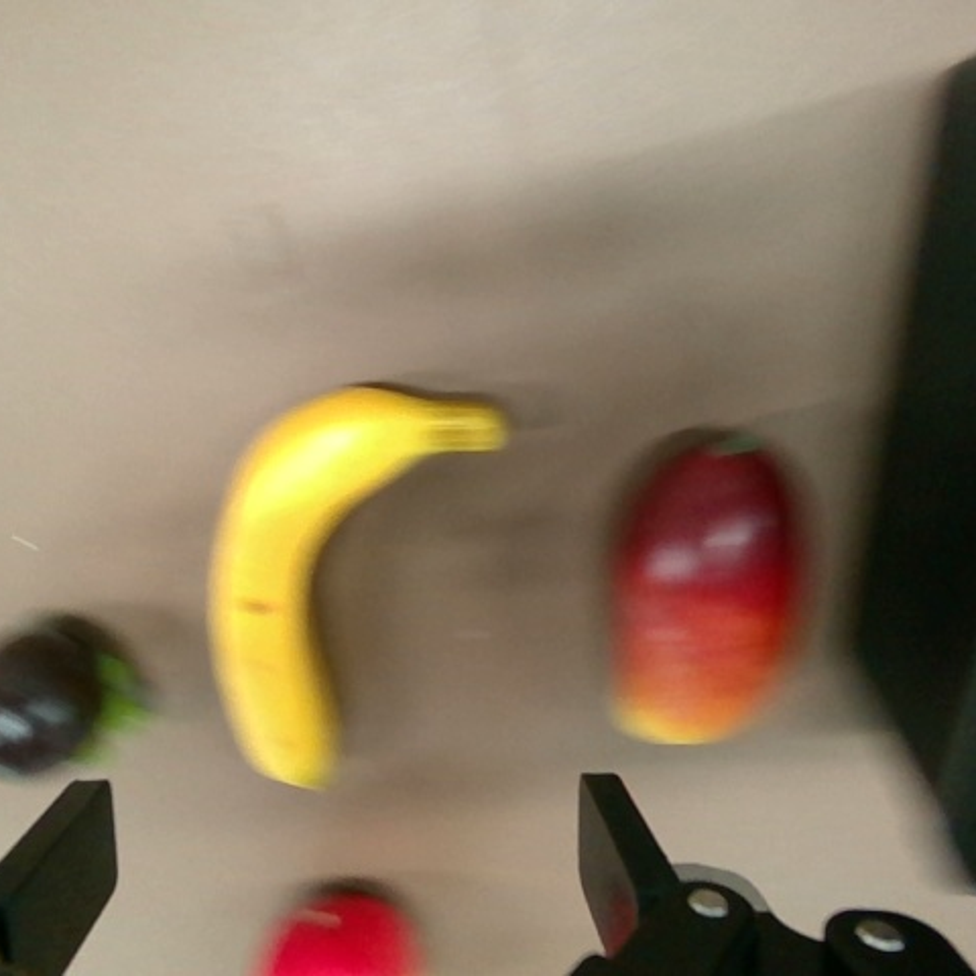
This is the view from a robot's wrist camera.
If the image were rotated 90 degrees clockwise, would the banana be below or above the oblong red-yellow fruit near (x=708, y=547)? above
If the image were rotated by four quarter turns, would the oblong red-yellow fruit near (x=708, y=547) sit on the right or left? right
